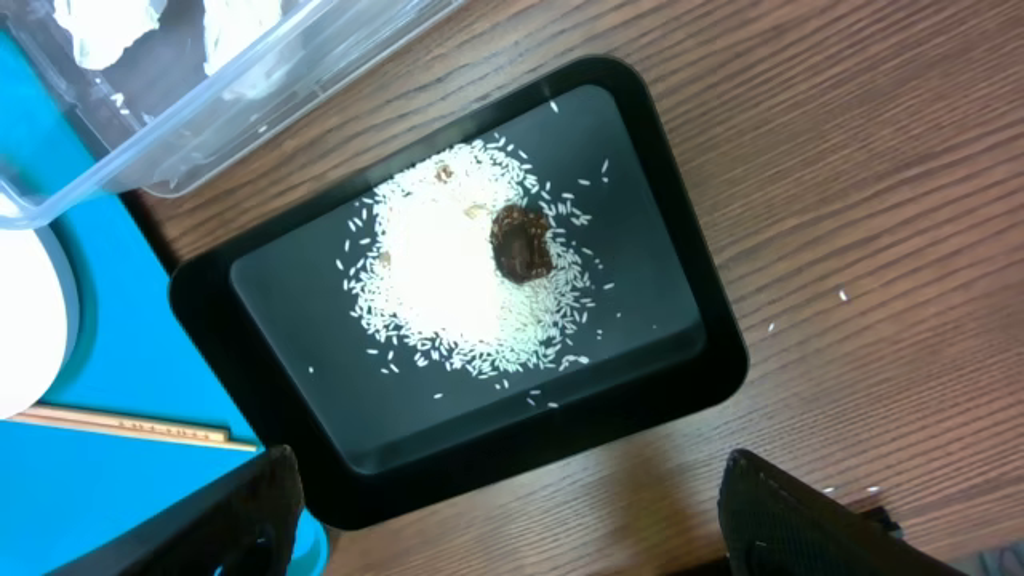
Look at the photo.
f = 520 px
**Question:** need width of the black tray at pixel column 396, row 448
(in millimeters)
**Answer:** 196

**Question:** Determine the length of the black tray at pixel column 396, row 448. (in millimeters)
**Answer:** 280

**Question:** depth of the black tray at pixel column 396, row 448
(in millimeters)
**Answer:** 345

